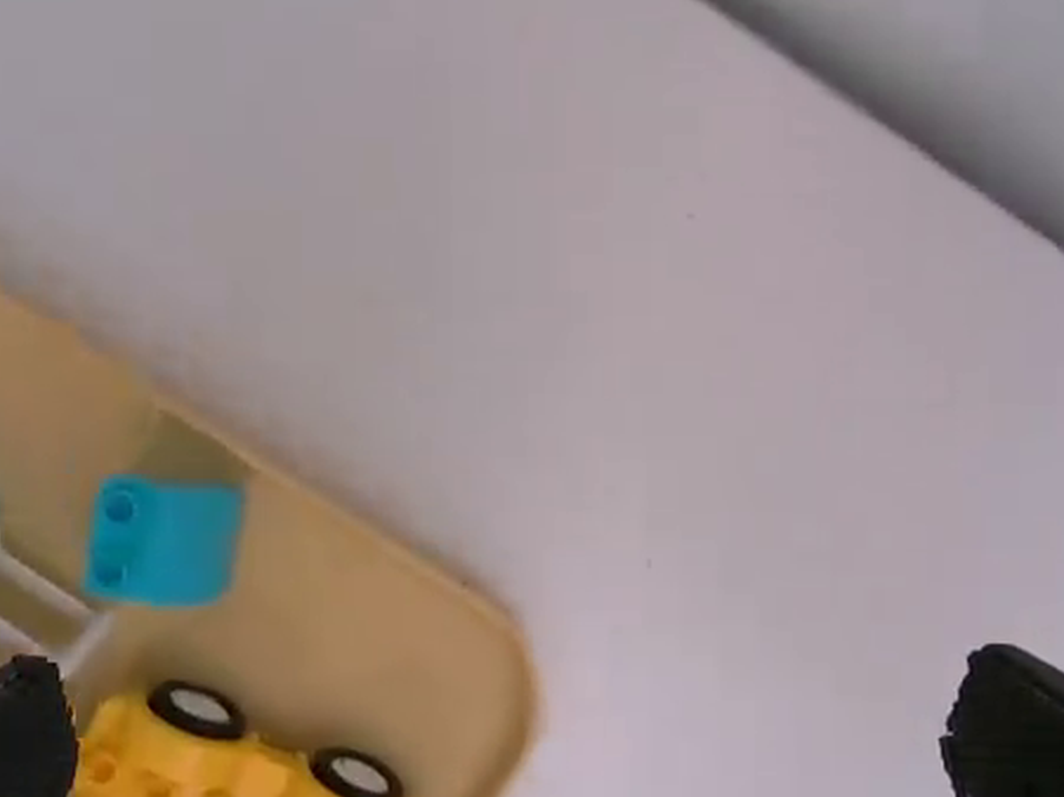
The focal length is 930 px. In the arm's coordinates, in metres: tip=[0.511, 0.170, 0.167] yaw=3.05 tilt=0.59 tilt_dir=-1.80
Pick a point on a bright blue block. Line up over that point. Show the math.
Bright blue block: pixel (166, 541)
Where the gripper would land: (458, 559)
Error right in the image ≈ -0.079 m
Error up in the image ≈ 0.008 m
Image right, in the arm's axes = (cos(yaw), sin(yaw)) = (cos(3.05), sin(3.05)) = (-0.996, 0.091)
Image up, in the arm's axes = (-sin(yaw), cos(yaw)) = (-0.091, -0.996)
Move = error right · image right + error up · image up = -0.079 · (-0.996, 0.091) + 0.008 · (-0.091, -0.996) = (0.078, -0.015) m
Target = tip + move = (0.511, 0.170) + (0.078, -0.015) = (0.589, 0.155) m
Distance to move = √(0.078² + (-0.015)²) = 0.079 m
Already lined up (within 0.02 m)? 0.079 ≥ 0.02, so no
